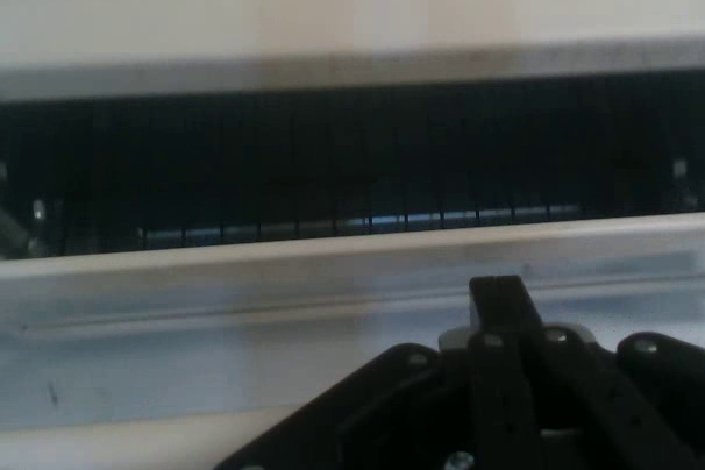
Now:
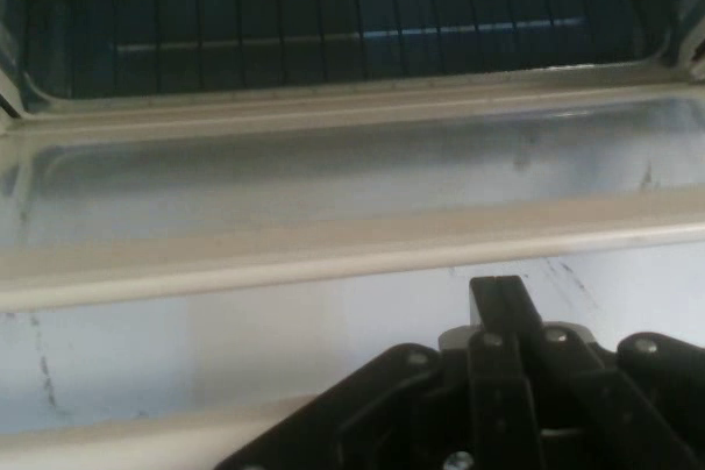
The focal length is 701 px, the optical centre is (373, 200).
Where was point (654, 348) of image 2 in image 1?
on the gripper
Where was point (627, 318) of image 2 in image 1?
out of view
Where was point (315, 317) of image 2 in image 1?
out of view
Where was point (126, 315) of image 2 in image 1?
out of view
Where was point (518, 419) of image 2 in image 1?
on the gripper
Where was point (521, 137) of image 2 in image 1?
hidden
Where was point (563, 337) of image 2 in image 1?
on the gripper
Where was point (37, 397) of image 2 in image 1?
out of view
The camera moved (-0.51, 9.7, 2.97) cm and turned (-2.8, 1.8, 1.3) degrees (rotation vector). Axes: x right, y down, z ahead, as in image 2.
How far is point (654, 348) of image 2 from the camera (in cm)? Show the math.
Match in image 1: it moves with the camera, so can't triangulate
Estimated depth ≈ 13.5 cm
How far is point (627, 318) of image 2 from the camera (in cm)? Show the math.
Match in image 1: out of view, so can't triangulate
Estimated depth ≈ 39.6 cm
